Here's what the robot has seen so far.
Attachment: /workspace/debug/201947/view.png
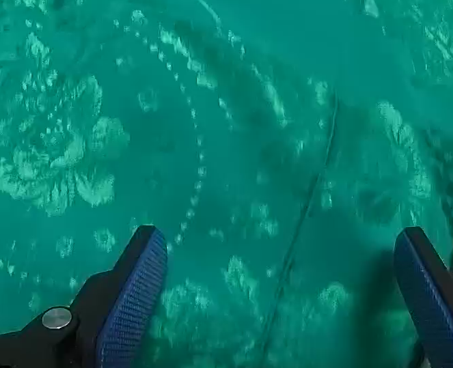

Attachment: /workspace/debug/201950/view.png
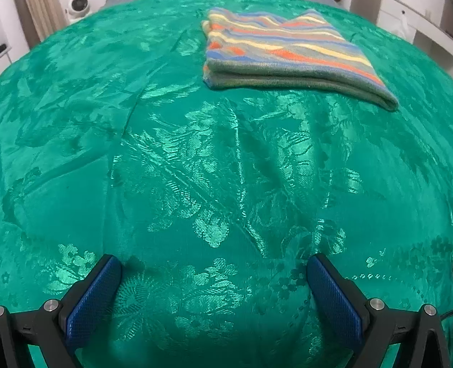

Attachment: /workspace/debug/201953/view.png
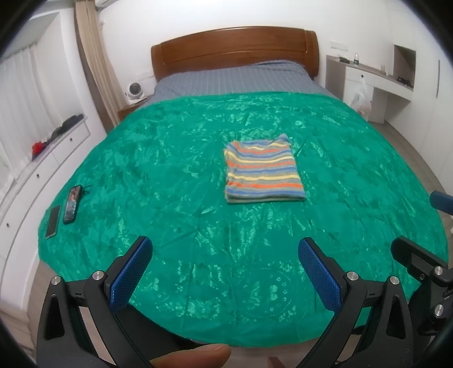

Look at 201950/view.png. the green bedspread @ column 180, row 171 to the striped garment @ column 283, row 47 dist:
157 mm
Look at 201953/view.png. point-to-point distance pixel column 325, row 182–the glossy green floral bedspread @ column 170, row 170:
429 mm
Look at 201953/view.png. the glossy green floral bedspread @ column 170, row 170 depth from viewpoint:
498 mm
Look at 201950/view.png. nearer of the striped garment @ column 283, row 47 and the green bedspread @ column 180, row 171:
the green bedspread
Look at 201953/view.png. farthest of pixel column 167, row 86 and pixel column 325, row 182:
pixel column 167, row 86
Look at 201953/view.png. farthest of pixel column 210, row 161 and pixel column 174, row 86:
pixel column 174, row 86
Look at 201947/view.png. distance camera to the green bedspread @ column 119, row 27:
137 mm
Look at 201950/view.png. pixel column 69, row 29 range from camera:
455 mm
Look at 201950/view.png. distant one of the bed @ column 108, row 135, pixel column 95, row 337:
the bed @ column 108, row 135
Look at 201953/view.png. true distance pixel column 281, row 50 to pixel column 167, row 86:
1164 mm
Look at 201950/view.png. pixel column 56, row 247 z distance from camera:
86 mm
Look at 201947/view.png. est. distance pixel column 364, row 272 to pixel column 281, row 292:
26 mm
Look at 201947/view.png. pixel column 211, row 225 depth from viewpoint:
121 mm
